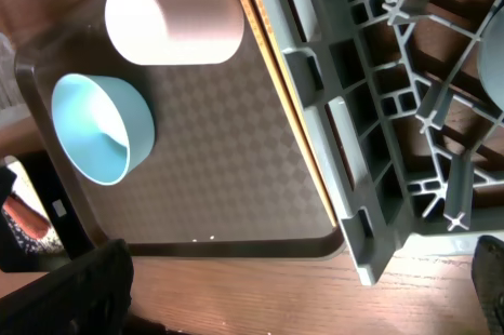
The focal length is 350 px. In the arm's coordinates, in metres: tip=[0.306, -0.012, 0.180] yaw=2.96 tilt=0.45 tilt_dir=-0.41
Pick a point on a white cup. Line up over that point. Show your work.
White cup: pixel (173, 14)
Going straight down, the gripper lands at: (403, 116)
Offset right in the picture ≈ -0.148 m
Offset up in the picture ≈ 0.067 m
Picture right, in the arm's axes = (cos(yaw), sin(yaw)) = (cos(2.96), sin(2.96)) = (-0.984, 0.181)
Picture up, in the arm's axes = (-sin(yaw), cos(yaw)) = (-0.181, -0.984)
Move = offset right × picture right + offset up × picture up = -0.148 × (-0.984, 0.181) + 0.067 × (-0.181, -0.984) = (0.134, -0.093) m
New position = tip + move = (0.306, -0.012) + (0.134, -0.093) = (0.440, -0.105) m
Length of the move = √(0.134² + (-0.093)²) = 0.163 m
Lined up before the move (within 0.02 m)? 0.163 ≥ 0.02, so no
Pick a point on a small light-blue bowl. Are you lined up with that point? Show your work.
Small light-blue bowl: pixel (101, 112)
Going straight down, the gripper lands at: (403, 116)
Offset right in the picture ≈ -0.338 m
Offset up in the picture ≈ -0.039 m
Picture right, in the arm's axes = (cos(yaw), sin(yaw)) = (cos(2.96), sin(2.96)) = (-0.984, 0.181)
Picture up, in the arm's axes = (-sin(yaw), cos(yaw)) = (-0.181, -0.984)
Move = offset right × picture right + offset up × picture up = -0.338 × (-0.984, 0.181) + (-0.039) × (-0.181, -0.984) = (0.340, -0.023) m
New position = tip + move = (0.306, -0.012) + (0.340, -0.023) = (0.646, -0.035) m
Length of the move = √(0.340² + (-0.023)²) = 0.341 m
Lined up (within 0.02 m)? 0.341 ≥ 0.02, so no
